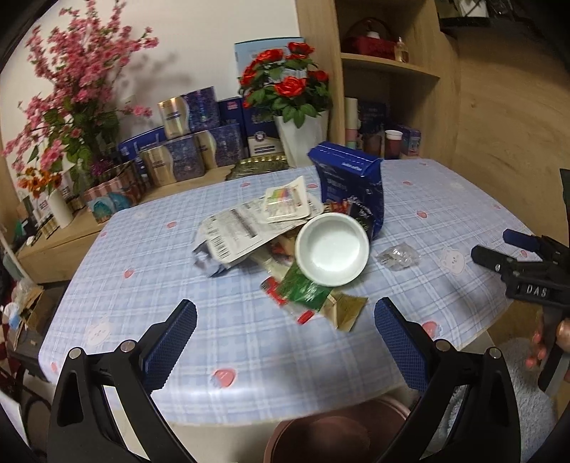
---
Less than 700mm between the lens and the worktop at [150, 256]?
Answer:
yes
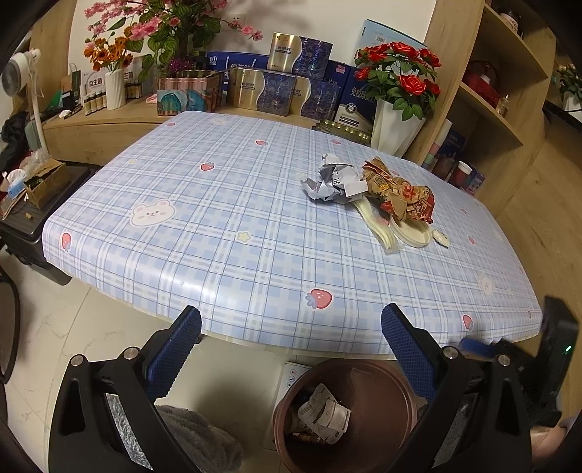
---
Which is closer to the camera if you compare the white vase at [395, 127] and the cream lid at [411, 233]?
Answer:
the cream lid
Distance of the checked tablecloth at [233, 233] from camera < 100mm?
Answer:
no
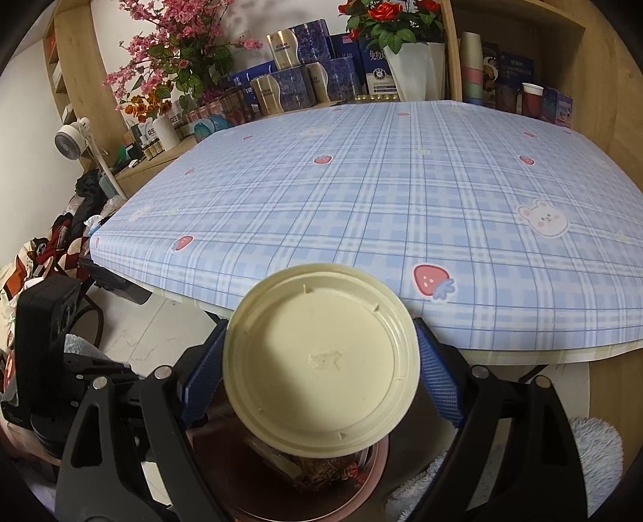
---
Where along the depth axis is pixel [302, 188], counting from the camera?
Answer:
275mm
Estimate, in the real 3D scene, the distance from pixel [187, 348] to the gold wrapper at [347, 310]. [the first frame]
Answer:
205mm
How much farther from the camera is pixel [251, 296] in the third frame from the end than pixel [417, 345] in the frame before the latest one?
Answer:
225mm
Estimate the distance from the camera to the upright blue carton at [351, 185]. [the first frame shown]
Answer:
315mm
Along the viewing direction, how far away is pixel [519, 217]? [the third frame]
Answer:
173mm
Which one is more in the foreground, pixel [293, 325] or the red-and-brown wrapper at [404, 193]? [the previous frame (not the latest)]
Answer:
pixel [293, 325]
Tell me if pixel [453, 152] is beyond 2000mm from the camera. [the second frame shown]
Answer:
no
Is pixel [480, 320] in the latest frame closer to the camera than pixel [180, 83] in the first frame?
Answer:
yes
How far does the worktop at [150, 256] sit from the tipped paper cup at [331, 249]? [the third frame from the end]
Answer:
350mm
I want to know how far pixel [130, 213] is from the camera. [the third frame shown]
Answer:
406mm
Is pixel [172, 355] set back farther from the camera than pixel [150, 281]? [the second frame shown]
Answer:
no
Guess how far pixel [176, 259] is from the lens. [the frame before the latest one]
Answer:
231mm
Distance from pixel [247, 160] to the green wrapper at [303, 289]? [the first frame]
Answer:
693mm
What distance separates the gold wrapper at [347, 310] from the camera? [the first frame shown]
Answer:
242mm
